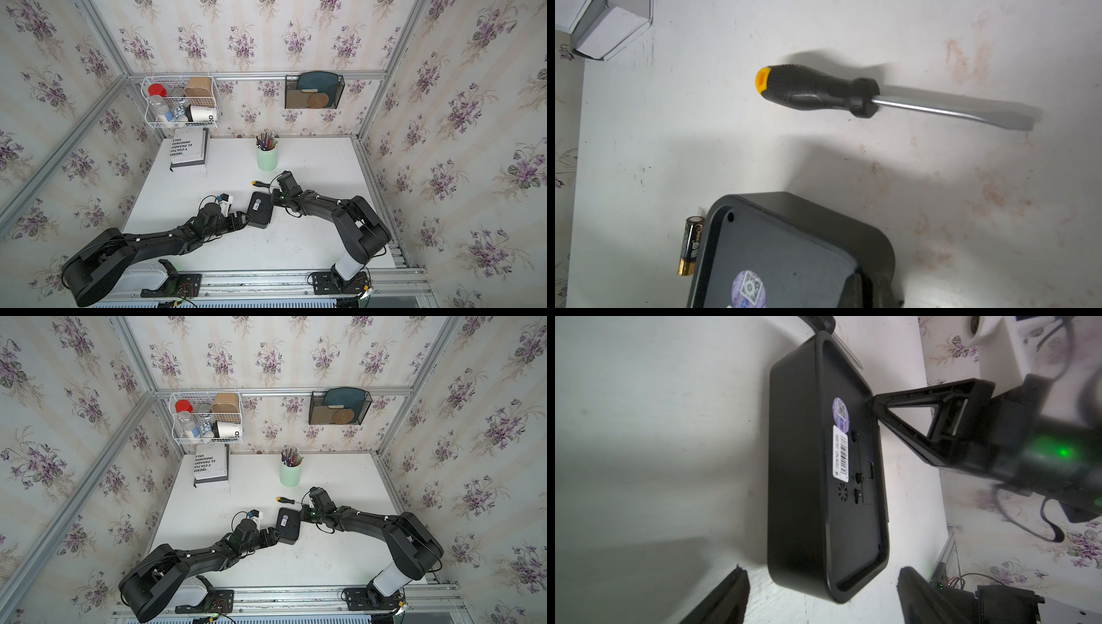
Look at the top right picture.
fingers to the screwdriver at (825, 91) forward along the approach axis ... 6.5 centimeters
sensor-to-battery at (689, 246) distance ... 20.7 centimeters
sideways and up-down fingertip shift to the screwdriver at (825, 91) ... left 2.1 centimeters, up 5.8 centimeters
